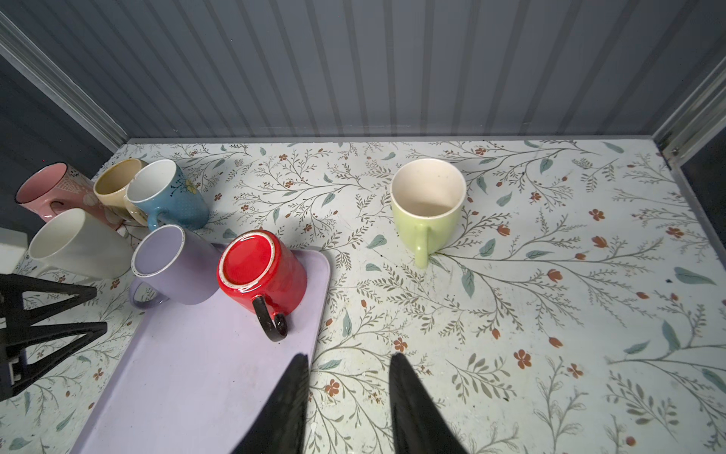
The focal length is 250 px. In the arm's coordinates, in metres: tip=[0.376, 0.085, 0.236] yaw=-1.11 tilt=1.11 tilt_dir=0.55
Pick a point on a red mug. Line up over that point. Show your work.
Red mug: pixel (261, 273)
Going straight down, the gripper lands at: (384, 403)
Offset right in the image: about -0.123 m
Offset up in the image: about 0.112 m
Image right, in the arm's axes = (cos(yaw), sin(yaw)) = (cos(-1.11), sin(-1.11)) = (0.445, -0.896)
Image up, in the arm's axes = (-sin(yaw), cos(yaw)) = (0.896, 0.445)
Move = offset right * image right + offset up * image up = -0.123 * (0.445, -0.896) + 0.112 * (0.896, 0.445) = (0.046, 0.160) m
Goal = tip + move = (0.376, 0.085) + (0.046, 0.160) = (0.422, 0.245) m
Distance to move = sqrt(0.046^2 + 0.160^2) = 0.166 m
Lined up before moving (within 0.02 m)? 0.166 >= 0.02, so no
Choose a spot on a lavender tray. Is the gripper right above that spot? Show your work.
Lavender tray: pixel (200, 367)
Going straight down, the gripper lands at: (384, 403)
Offset right in the image: about -0.233 m
Offset up in the image: about 0.040 m
Image right, in the arm's axes = (cos(yaw), sin(yaw)) = (cos(-1.11), sin(-1.11)) = (0.445, -0.896)
Image up, in the arm's axes = (-sin(yaw), cos(yaw)) = (0.896, 0.445)
Move = offset right * image right + offset up * image up = -0.233 * (0.445, -0.896) + 0.040 * (0.896, 0.445) = (-0.068, 0.227) m
Goal = tip + move = (0.376, 0.085) + (-0.068, 0.227) = (0.308, 0.312) m
Distance to move = sqrt((-0.068)^2 + 0.227^2) = 0.237 m
Lined up (within 0.02 m)? 0.237 >= 0.02, so no
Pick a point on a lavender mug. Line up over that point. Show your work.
Lavender mug: pixel (175, 259)
Going straight down, the gripper lands at: (384, 403)
Offset right in the image: about -0.243 m
Offset up in the image: about 0.141 m
Image right, in the arm's axes = (cos(yaw), sin(yaw)) = (cos(-1.11), sin(-1.11)) = (0.445, -0.896)
Image up, in the arm's axes = (-sin(yaw), cos(yaw)) = (0.896, 0.445)
Move = offset right * image right + offset up * image up = -0.243 * (0.445, -0.896) + 0.141 * (0.896, 0.445) = (0.018, 0.280) m
Goal = tip + move = (0.376, 0.085) + (0.018, 0.280) = (0.394, 0.365) m
Distance to move = sqrt(0.018^2 + 0.280^2) = 0.281 m
Lined up before moving (within 0.02 m)? 0.281 >= 0.02, so no
